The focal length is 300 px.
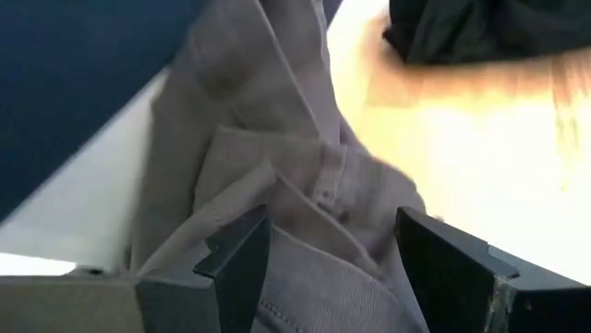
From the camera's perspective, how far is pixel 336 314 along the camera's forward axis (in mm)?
98

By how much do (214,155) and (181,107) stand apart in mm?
21

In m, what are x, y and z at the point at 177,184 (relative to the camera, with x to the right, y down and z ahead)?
(-0.046, 0.005, 0.114)

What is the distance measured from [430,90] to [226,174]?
0.23 m

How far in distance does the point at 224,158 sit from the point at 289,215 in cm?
3.3

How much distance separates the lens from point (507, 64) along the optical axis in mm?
270

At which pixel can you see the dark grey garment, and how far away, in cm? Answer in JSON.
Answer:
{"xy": [305, 200], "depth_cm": 11.5}

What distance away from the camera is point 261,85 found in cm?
11.3

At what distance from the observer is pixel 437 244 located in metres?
0.08

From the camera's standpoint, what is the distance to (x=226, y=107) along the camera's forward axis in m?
0.12

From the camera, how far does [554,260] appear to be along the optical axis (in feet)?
0.58

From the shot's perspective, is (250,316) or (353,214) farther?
(353,214)

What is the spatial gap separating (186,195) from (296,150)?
0.05 metres

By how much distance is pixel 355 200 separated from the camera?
0.12 m

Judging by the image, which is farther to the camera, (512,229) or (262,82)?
(512,229)

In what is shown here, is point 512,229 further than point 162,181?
Yes

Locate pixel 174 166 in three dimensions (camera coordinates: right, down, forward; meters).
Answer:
(-0.046, -0.001, 0.113)

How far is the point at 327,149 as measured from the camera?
0.396ft
